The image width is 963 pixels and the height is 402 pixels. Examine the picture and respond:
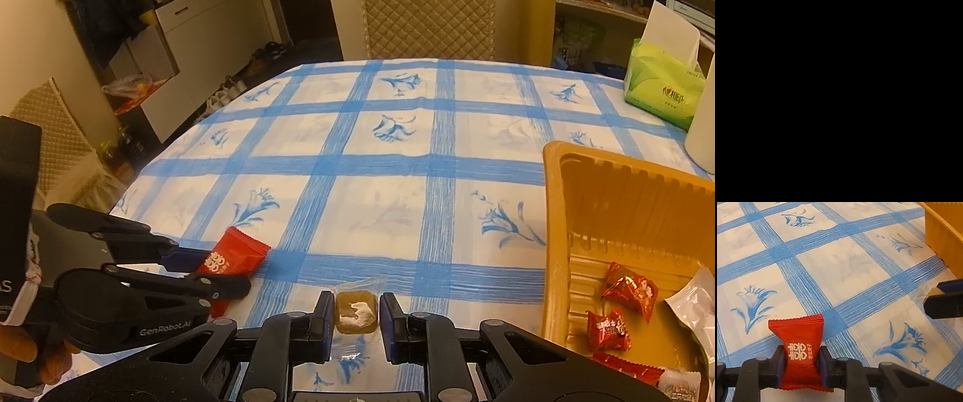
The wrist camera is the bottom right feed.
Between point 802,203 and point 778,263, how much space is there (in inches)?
6.34

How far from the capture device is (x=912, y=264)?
10.35 inches

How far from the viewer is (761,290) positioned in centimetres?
21.0

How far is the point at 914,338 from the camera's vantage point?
197mm

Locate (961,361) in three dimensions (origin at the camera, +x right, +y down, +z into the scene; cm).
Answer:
(13.9, 6.4, 18.7)

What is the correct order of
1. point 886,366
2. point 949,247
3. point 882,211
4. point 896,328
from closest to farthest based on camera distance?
point 886,366 < point 896,328 < point 949,247 < point 882,211

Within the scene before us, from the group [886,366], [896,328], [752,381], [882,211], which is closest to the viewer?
[752,381]

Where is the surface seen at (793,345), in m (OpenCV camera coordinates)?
(-0.033, 0.032, 0.143)

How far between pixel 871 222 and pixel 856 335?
0.662 ft

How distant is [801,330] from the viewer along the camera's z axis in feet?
0.507

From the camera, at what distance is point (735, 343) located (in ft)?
0.561

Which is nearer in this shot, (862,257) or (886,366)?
(886,366)

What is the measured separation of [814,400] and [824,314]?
86 millimetres

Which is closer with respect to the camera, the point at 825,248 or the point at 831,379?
the point at 831,379

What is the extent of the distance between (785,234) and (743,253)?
0.222ft

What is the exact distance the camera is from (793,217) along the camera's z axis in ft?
0.990

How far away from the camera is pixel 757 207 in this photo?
0.315 meters

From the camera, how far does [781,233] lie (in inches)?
10.74

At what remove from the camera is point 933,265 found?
26.9 cm

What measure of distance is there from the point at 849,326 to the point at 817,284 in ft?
0.201

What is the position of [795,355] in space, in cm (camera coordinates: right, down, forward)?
(-3.1, 3.9, 13.9)

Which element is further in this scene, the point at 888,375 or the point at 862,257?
the point at 862,257

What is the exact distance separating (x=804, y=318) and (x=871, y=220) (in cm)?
22.9
